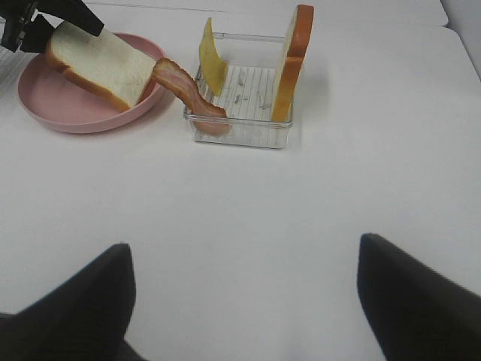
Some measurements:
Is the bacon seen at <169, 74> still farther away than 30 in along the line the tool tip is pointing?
No
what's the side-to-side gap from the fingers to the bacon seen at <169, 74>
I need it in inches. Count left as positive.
+3.0
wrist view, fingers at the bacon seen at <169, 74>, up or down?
up
